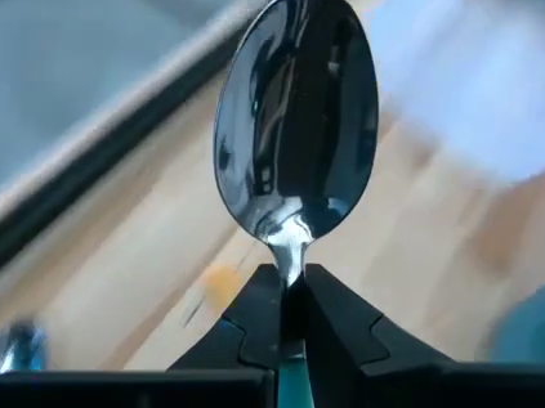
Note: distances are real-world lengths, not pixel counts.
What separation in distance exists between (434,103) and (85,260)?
30.8 cm

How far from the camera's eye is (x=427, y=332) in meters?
0.275

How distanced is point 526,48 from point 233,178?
0.445 metres

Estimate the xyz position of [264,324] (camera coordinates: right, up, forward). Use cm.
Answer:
(-0.1, -2.1, 7.1)

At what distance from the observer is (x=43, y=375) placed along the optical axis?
3.4cm

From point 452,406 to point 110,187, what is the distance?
0.903ft

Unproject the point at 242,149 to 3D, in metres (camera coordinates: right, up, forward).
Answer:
(-0.008, 0.014, 0.109)

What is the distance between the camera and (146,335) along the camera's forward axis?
0.789 ft

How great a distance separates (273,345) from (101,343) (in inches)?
8.05

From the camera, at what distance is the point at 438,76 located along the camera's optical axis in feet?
1.273

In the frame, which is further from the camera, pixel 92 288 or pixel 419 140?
pixel 419 140

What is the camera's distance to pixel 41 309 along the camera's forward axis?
23.5cm

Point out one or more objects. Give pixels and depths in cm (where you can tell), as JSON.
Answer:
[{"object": "teal-handled spoon", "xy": [295, 112], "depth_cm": 10.9}, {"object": "teal handle", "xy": [286, 389]}]

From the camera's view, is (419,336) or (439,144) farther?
(439,144)

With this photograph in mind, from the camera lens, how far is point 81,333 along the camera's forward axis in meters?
0.233

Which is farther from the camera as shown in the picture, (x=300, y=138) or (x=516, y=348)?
(x=516, y=348)

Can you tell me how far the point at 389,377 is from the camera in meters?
0.051

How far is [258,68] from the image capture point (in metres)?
0.107
